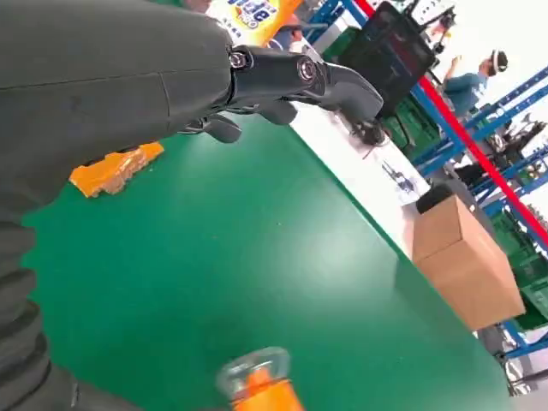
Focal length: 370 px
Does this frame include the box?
yes
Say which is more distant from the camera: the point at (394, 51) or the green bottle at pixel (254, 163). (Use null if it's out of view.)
null
